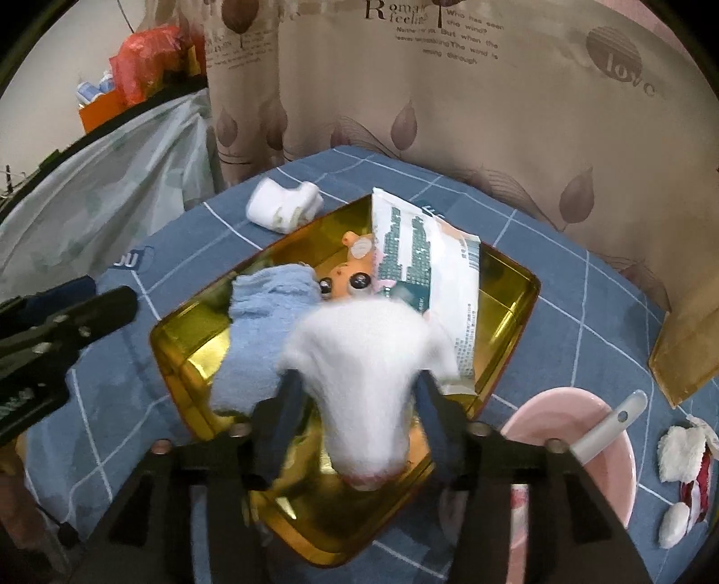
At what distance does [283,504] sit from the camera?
0.126 m

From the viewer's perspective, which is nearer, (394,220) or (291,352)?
(291,352)

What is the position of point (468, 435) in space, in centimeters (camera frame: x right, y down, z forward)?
(3.4, 4.0, 7.3)

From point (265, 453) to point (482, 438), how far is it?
0.064m

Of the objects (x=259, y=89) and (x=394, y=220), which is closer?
(x=394, y=220)

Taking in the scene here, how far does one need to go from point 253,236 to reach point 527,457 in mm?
298

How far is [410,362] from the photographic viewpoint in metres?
0.109

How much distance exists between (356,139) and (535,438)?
510 mm

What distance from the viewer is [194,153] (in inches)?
20.68

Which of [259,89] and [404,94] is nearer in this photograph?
[404,94]

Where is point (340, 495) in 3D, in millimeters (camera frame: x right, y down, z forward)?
(-10, 109, 132)

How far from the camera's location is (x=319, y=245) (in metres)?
0.233

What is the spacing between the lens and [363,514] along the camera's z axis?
12.4 cm

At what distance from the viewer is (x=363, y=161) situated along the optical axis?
404 mm

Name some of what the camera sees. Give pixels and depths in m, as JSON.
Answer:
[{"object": "blurred white sock", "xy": [364, 382], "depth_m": 0.104}, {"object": "gold tin", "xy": [508, 315], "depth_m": 0.211}]

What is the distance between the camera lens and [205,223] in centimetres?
29.1

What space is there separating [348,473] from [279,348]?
0.254ft

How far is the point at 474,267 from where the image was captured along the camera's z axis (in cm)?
17.0
